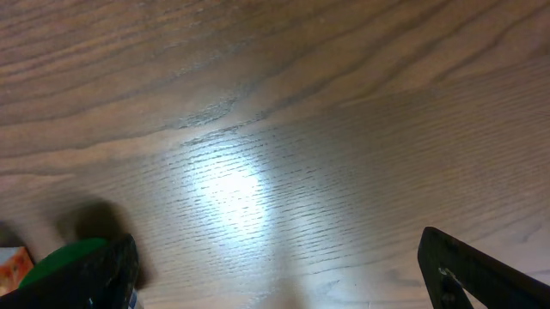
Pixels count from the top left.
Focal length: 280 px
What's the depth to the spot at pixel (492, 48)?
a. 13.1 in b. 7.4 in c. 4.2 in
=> b
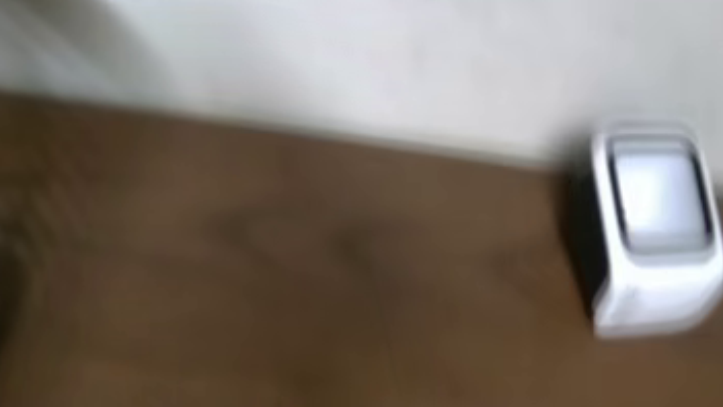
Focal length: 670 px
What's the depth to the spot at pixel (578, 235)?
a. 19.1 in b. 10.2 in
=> a
